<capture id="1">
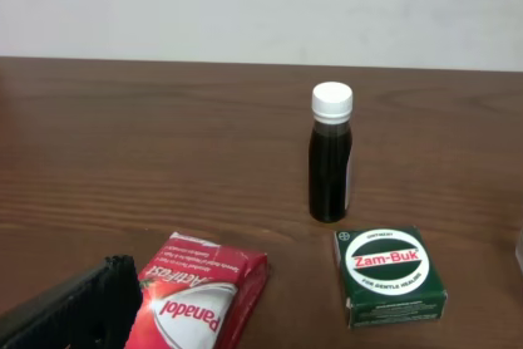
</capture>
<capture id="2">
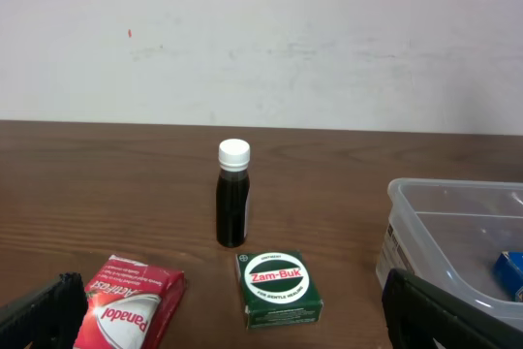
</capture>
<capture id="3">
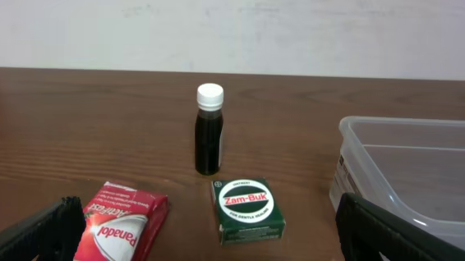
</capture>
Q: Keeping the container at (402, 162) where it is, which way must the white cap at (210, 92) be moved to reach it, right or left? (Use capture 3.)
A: Right
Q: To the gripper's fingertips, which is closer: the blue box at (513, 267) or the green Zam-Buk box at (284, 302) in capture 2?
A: The green Zam-Buk box
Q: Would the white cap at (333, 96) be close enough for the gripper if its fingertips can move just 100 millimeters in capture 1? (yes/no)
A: No
